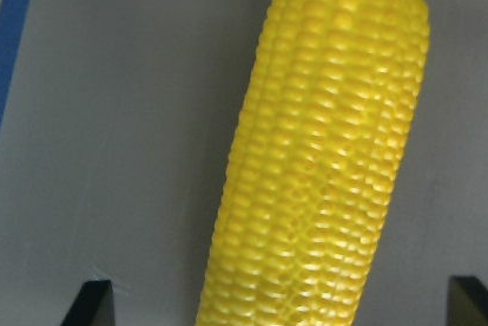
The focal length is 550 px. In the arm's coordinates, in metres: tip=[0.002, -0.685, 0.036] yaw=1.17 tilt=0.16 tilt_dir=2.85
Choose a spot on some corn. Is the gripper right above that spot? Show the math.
Corn: at (343, 43)
Where the gripper would land: (275, 291)
Offset right in the picture ≈ 0.019 m
Offset up in the picture ≈ 0.071 m
Picture right, in the arm's axes = (cos(yaw), sin(yaw)) = (cos(1.17), sin(1.17)) = (0.390, 0.921)
Picture up, in the arm's axes = (-sin(yaw), cos(yaw)) = (-0.921, 0.390)
Move = offset right × picture right + offset up × picture up = 0.019 × (0.390, 0.921) + 0.071 × (-0.921, 0.390) = (-0.058, 0.045) m
Target = tip + move = (0.002, -0.685) + (-0.058, 0.045) = (-0.056, -0.640) m
Distance to move = √((-0.058)² + 0.045²) = 0.073 m
Lined up (within 0.02 m)? 0.073 ≥ 0.02, so no
